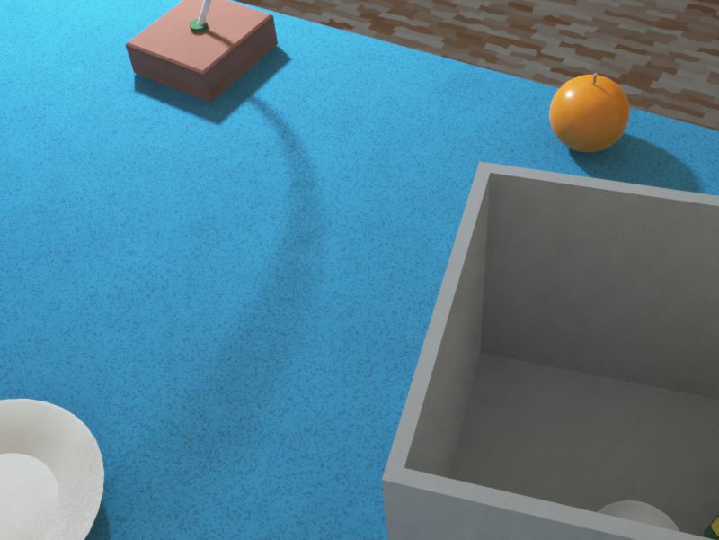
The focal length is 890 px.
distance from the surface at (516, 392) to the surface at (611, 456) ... 7 cm
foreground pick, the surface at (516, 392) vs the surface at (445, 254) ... the surface at (516, 392)
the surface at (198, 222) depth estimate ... 72 cm
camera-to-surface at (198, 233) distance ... 71 cm
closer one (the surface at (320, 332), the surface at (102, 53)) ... the surface at (320, 332)
